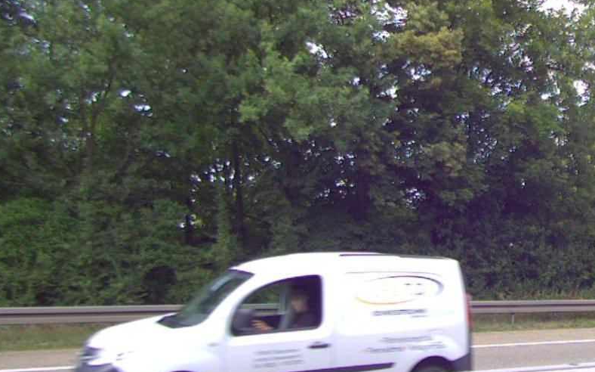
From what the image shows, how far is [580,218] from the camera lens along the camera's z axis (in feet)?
78.5

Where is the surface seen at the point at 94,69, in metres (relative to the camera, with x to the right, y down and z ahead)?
(-3.96, -2.23, 16.64)

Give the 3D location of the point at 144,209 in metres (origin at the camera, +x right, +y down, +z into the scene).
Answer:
(-3.45, 0.56, 18.62)

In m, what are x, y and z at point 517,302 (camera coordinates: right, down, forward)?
(2.61, 1.32, 8.53)

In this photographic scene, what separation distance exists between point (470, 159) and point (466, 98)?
62.4 inches

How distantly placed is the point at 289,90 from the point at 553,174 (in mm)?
8743

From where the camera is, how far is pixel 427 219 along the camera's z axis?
21.4 meters

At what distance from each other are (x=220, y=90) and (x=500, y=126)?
24.8 feet

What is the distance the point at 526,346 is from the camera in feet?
27.6

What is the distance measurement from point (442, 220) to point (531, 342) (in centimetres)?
1364

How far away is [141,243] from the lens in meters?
18.4

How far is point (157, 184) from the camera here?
19512 millimetres

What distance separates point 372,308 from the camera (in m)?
7.94

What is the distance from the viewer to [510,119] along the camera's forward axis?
791 inches

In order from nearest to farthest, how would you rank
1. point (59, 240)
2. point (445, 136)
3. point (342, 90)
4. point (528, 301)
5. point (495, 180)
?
1. point (528, 301)
2. point (342, 90)
3. point (59, 240)
4. point (445, 136)
5. point (495, 180)

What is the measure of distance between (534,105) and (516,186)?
2.69 m

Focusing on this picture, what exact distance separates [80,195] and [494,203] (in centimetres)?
1322

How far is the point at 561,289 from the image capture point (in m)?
8.79

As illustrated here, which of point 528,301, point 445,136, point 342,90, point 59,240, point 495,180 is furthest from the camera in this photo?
point 495,180

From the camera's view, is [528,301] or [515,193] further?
[515,193]

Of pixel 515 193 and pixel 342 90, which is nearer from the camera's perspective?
pixel 342 90

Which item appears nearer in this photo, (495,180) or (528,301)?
(528,301)

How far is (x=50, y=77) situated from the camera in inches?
687
